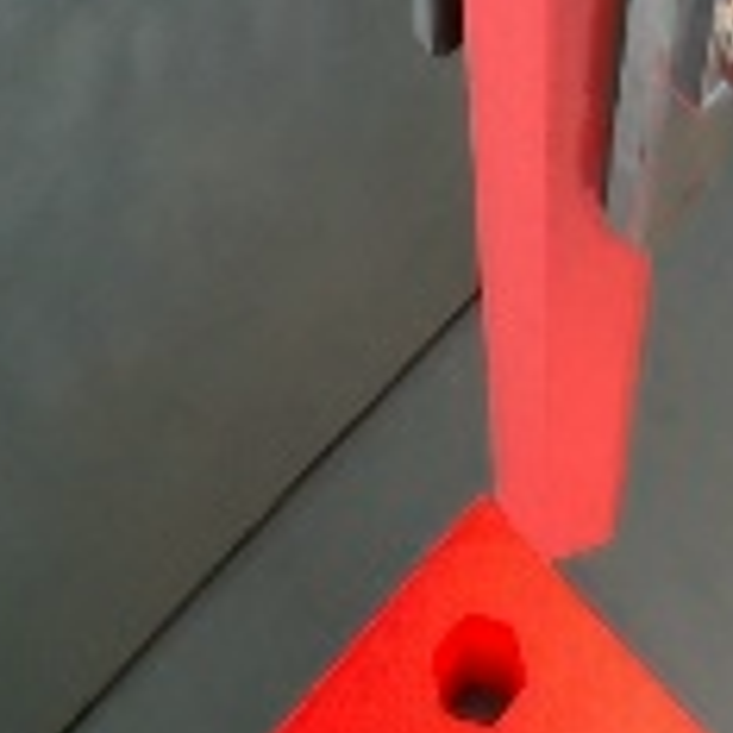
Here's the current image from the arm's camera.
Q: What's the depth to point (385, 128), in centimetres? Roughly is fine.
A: 50
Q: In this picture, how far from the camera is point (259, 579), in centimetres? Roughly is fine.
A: 47
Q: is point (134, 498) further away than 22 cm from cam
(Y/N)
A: Y
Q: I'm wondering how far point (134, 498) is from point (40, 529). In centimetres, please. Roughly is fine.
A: 4
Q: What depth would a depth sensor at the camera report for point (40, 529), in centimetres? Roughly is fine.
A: 43
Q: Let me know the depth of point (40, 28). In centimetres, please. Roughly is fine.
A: 43
